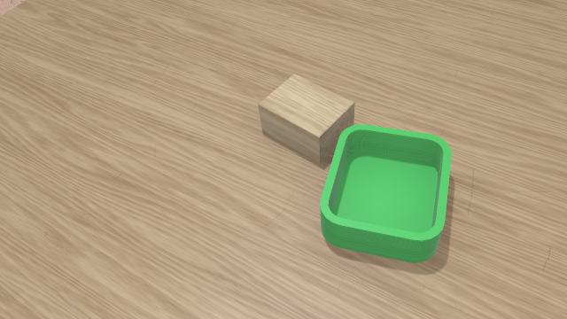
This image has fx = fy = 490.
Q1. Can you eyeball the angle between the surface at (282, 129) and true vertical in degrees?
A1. 0 deg

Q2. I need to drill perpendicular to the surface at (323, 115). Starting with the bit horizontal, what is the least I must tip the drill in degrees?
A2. 90 deg

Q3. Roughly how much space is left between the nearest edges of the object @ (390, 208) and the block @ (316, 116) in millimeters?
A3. 9 mm

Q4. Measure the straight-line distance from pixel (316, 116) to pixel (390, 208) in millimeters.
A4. 89 mm

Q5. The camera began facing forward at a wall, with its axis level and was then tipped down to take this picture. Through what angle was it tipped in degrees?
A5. 49 deg

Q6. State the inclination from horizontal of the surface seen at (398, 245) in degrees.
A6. 90 deg

